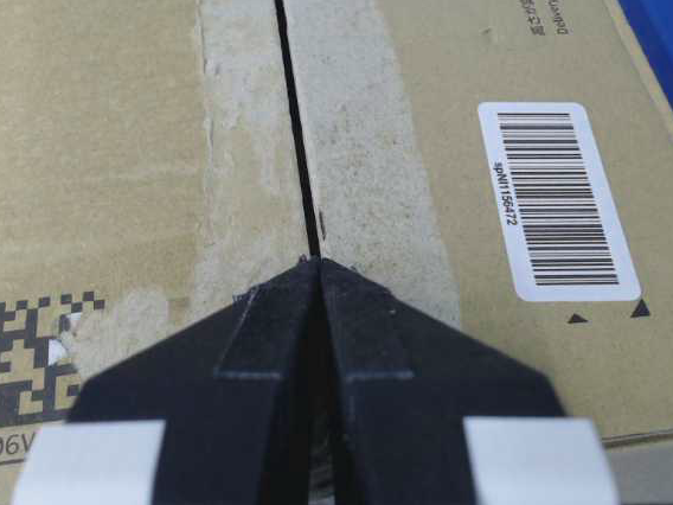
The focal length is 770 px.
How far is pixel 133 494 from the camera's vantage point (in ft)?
0.253

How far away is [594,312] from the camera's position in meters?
0.159

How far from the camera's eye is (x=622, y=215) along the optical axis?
0.171 m

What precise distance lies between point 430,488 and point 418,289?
84mm

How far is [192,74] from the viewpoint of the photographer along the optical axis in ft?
0.626

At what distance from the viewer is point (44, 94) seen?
0.619ft

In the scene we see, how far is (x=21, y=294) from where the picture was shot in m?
0.160

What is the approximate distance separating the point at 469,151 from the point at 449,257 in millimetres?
29

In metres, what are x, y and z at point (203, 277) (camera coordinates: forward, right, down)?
(0.160, -0.028, 0.005)

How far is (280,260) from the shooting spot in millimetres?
161

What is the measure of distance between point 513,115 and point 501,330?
56 millimetres

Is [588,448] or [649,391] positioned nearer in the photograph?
[588,448]

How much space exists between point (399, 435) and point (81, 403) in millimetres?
37

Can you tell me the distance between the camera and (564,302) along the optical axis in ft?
0.523

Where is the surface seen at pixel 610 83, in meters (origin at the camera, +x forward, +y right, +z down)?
(0.191, 0.067, -0.042)

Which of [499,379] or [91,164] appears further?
[91,164]

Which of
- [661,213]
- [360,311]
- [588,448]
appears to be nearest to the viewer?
[588,448]

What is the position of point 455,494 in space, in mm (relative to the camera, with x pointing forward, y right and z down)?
(77, 12, 24)

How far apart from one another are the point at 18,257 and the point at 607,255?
12.6 cm

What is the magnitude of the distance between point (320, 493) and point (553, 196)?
8.3cm

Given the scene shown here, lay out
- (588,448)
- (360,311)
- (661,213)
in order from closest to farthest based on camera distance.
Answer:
(588,448), (360,311), (661,213)

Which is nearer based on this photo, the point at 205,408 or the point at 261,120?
the point at 205,408

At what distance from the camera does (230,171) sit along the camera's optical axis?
0.174 m
